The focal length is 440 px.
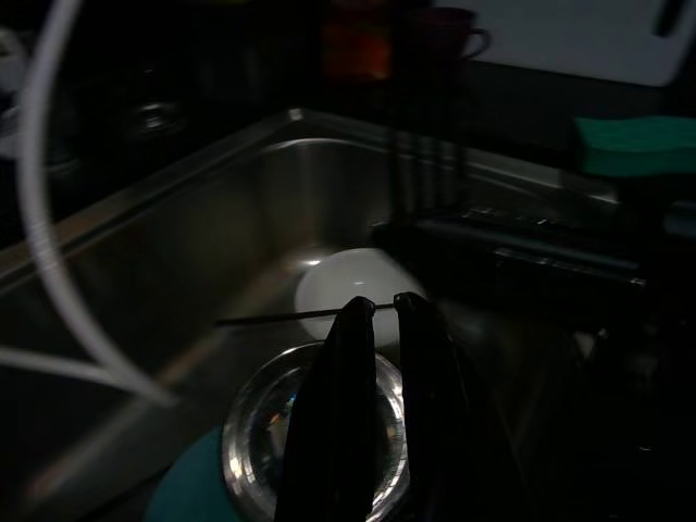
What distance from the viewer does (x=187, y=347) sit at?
47.3 cm

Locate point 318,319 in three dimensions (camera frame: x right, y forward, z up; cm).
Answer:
(-4.1, 49.9, -6.8)

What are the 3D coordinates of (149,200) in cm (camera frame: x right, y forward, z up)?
(-19.0, 41.0, 5.3)

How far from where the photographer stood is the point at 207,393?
0.452m

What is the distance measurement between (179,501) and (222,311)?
201 mm

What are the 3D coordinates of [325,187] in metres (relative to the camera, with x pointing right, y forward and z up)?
(-0.035, 0.536, 0.085)

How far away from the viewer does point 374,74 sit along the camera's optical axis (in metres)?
0.551

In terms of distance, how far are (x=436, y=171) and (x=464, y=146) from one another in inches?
1.47

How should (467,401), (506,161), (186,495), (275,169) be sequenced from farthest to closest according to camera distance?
(275,169)
(506,161)
(186,495)
(467,401)

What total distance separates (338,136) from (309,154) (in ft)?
0.132

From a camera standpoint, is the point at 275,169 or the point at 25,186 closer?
the point at 25,186

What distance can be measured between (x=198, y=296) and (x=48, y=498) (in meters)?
0.211

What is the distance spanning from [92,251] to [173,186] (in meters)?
0.097

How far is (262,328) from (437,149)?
27.6 centimetres

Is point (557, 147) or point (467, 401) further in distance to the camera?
point (557, 147)

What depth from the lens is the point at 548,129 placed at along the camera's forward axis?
449 millimetres

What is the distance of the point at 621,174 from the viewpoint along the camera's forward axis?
0.373m

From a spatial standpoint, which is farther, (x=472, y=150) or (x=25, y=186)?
(x=472, y=150)

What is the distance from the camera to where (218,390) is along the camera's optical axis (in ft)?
1.491

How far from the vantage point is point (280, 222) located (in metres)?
0.540

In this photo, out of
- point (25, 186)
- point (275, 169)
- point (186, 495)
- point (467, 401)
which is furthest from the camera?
point (275, 169)

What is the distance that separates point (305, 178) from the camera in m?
0.531

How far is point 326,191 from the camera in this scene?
0.538 metres
